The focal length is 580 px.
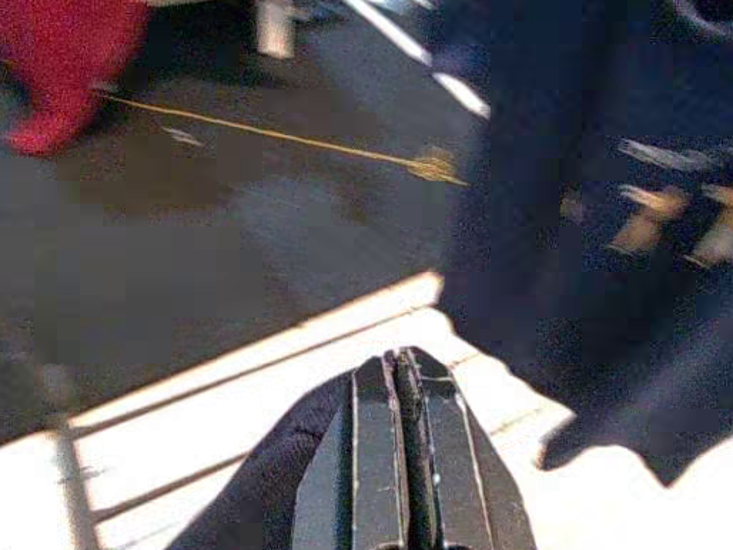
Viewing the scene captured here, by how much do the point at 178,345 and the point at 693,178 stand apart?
737mm

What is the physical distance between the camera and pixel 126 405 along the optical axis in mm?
829

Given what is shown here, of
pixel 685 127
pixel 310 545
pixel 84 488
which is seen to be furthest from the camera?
pixel 84 488

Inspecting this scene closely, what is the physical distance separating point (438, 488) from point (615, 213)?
400 millimetres

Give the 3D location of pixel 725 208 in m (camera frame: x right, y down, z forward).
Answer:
(0.232, -0.043, 0.381)

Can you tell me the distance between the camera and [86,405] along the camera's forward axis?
0.82 metres

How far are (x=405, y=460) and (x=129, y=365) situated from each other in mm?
873

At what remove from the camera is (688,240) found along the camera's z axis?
40.9 centimetres

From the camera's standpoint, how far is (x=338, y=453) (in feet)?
0.26

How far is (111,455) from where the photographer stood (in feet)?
2.58

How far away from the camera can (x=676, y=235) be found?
1.350 feet

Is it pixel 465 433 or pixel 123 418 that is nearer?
pixel 465 433

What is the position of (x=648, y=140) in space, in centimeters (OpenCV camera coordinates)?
(18.3, -8.7, 38.3)

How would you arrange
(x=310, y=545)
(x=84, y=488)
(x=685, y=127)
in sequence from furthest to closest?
1. (x=84, y=488)
2. (x=685, y=127)
3. (x=310, y=545)

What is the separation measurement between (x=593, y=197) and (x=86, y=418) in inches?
28.73

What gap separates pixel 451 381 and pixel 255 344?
843 millimetres

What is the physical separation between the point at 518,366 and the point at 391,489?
0.55 m

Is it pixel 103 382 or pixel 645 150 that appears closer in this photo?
pixel 645 150

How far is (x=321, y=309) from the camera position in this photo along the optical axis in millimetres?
962

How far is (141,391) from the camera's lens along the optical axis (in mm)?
845

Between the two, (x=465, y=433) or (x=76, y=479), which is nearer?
(x=465, y=433)

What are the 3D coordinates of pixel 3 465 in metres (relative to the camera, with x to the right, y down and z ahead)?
(-0.491, 0.258, 0.772)

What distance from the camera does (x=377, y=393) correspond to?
0.297 ft
